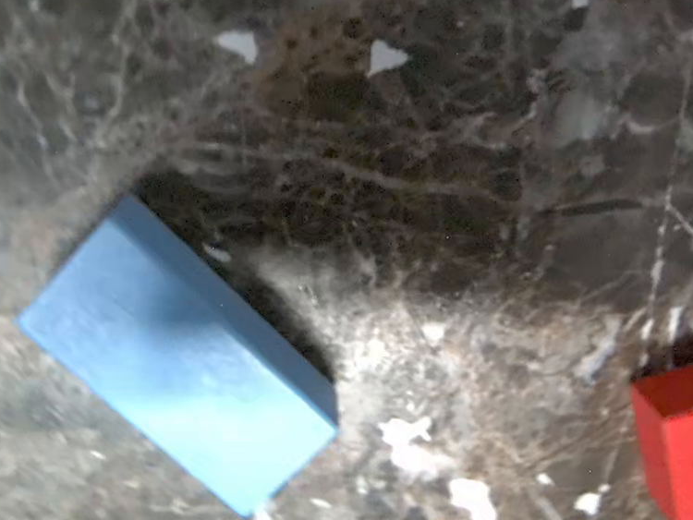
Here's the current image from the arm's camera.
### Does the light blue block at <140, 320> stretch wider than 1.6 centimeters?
yes

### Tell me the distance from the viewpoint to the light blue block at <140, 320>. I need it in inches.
4.6

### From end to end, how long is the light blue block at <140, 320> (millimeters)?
59

